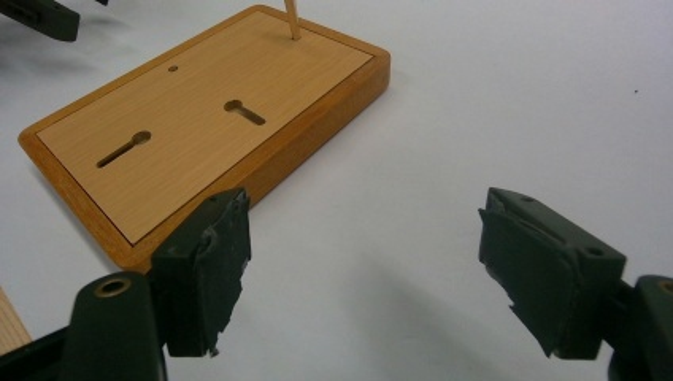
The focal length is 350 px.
Input: Tell me the distance from the viewpoint to the peg at column 292, row 19. (in cm)
Output: 20.6
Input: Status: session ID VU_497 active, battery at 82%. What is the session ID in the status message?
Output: VU_497
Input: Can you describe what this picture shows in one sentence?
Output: Two dark gripper jaws are open above a pale surface, near a wooden board with keyhole-shaped slots, a small round hole and a thin wooden rod standing in it.
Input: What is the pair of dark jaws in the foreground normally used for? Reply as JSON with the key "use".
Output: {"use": "gripping and holding objects"}
Input: Is the distance from the camera to pixel column 496, row 265 greater than the distance to pixel column 303, row 96?
Output: No.
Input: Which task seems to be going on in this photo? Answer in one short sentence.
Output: A gripper seems to be doing a peg-in-hole task.
Input: Estimate how far from the lens the board at column 191, row 119 is. (in cm)
Output: 17.5
